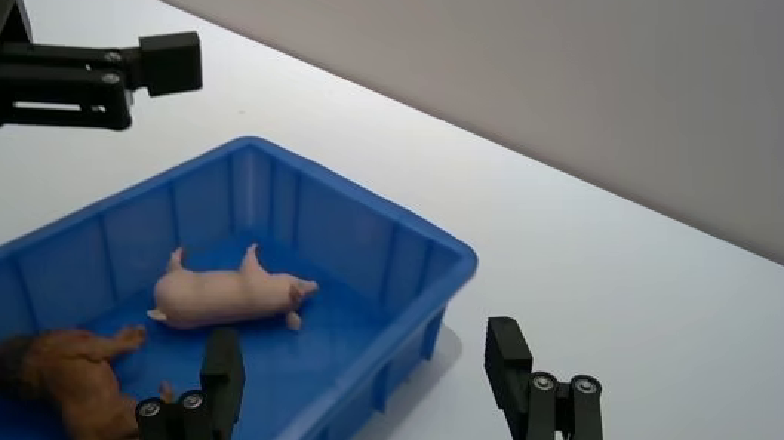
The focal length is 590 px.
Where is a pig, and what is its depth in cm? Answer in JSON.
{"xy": [230, 292], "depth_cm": 33.4}
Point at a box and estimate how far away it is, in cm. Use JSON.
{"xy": [365, 215], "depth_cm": 34.8}
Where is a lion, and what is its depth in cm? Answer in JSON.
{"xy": [70, 375], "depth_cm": 26.6}
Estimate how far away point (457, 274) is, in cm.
30.1
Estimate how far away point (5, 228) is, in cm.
40.8
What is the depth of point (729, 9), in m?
0.42
